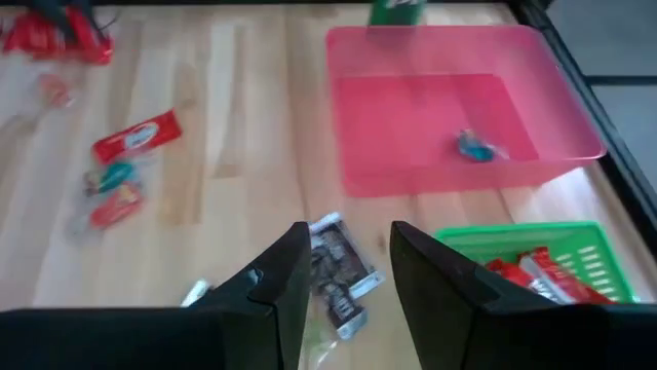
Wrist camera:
(1) Planning a pinch grasp on the pink bin: how wide is it (cm)?
Solution: Somewhere near 25.5 centimeters.
(2) please estimate depth for the pink bin
Report lengths in cm.
Solution: The camera is 42.8 centimeters from the pink bin.
(3) Find the distance between the green basket and the camera. Report lengths in cm.
Solution: That's 30.0 centimeters.
